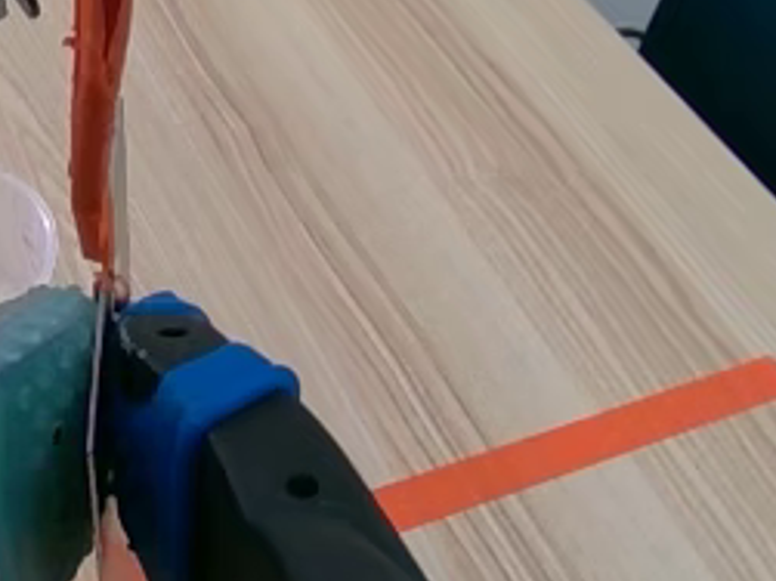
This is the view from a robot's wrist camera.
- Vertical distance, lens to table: 39.4 cm
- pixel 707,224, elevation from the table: 0.0 cm
